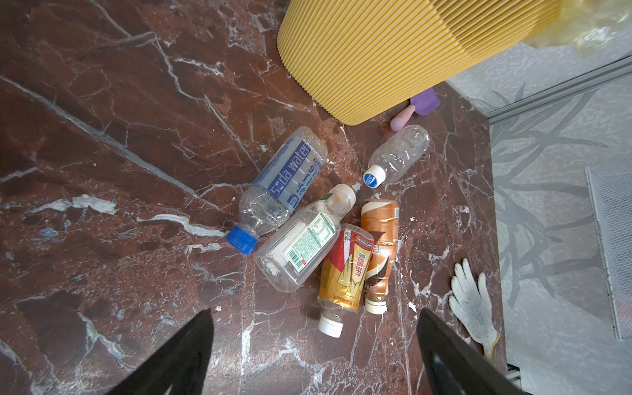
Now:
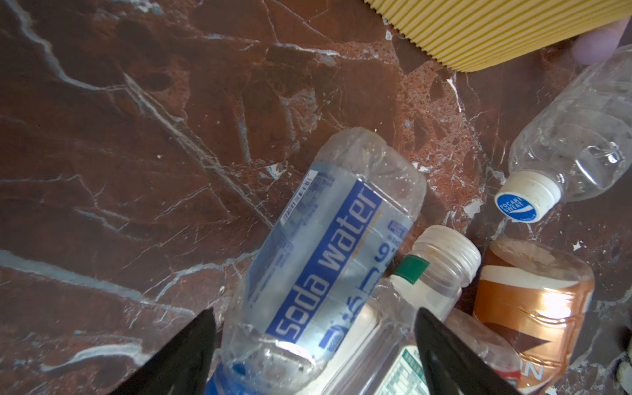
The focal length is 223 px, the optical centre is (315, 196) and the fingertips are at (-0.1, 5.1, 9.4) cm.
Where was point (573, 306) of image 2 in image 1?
[390, 213]
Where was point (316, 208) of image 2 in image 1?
[287, 148]
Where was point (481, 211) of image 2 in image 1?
[360, 189]
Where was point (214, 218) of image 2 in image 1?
[234, 162]
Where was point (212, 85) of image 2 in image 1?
[240, 107]
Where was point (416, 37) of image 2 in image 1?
[326, 106]
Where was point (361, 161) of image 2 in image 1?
[303, 135]
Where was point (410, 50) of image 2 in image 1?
[323, 111]
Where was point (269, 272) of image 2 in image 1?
[269, 168]
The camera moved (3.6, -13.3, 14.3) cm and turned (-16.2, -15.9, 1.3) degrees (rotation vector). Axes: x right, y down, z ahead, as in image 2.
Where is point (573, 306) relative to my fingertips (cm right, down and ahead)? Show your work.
In image 1: (390, 213)
Lens distortion: small
Without the rotation = (390, 213) rotated by (16.2, 15.9, -1.3) degrees = (471, 144)
Disparity in y = 144 - 306 = -162 px
Pixels from centre = 144 - 196 = -52 px
Depth = (focal length * move down - pixels from centre * move ahead) / disparity = (223 * (-13.3) - (-52) * 14.3) / (-162) = (-2965.9 - (-743.6)) / (-162) = -2222.3 / (-162) = 13.7 cm
Right of the camera ~ 16.0 cm
Down from the camera ~ 6.4 cm
Offset = (right, down, depth) - fingertips = (16.0, 6.4, 13.7) - (-0.1, 5.1, 9.4) = (16.1, 1.3, 4.3) cm
Is that point where the fingertips would close? no
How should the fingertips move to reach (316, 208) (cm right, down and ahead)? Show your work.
In image 1: (287, 148)
Lens distortion: small
Without the rotation = (287, 148) rotated by (16.2, 15.9, -1.3) degrees = (348, 75)
Disparity in y = 75 - 208 = -133 px
Pixels from centre = 75 - 196 = -121 px
Depth = (focal length * move down - pixels from centre * move ahead) / disparity = (223 * (-13.3) - (-121) * 14.3) / (-133) = (-2965.9 - (-1730.3)) / (-133) = -1235.6 / (-133) = 9.3 cm
Right of the camera = (x - centre x) * depth / focal length = (316 - 315) * 9.3 / 223 = 0.0 cm
Down from the camera = (y - centre y) * depth / focal length = (208 - 196) * 9.3 / 223 = 0.5 cm
Offset = (right, down, depth) - fingertips = (0.0, 0.5, 9.3) - (-0.1, 5.1, 9.4) = (0.1, -4.6, -0.1) cm
Is that point where the fingertips would close? no
